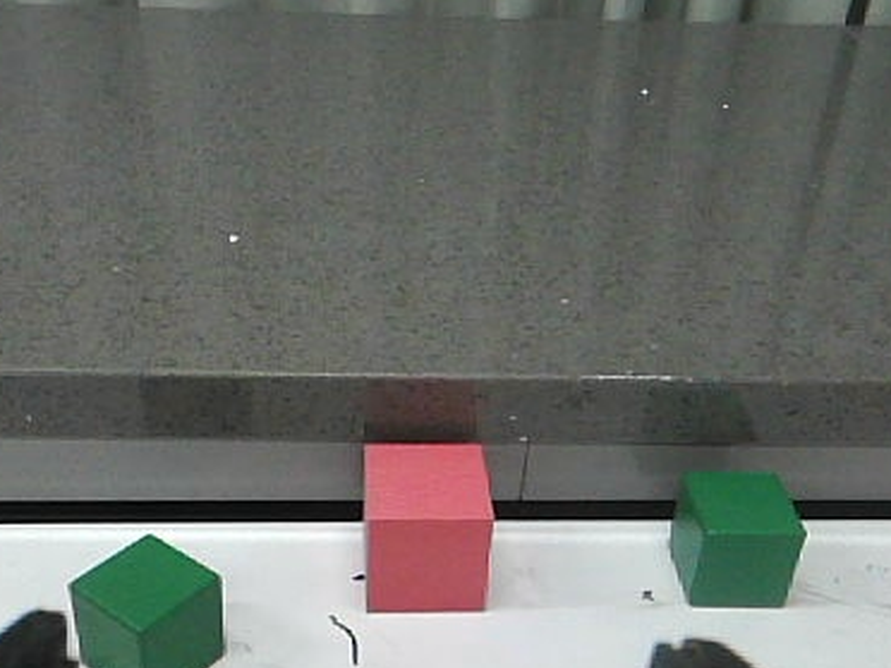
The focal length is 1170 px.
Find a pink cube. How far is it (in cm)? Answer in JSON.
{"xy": [425, 489], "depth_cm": 55.8}
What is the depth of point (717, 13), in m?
1.125
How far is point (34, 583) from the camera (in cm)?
58.5
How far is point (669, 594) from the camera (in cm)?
59.4
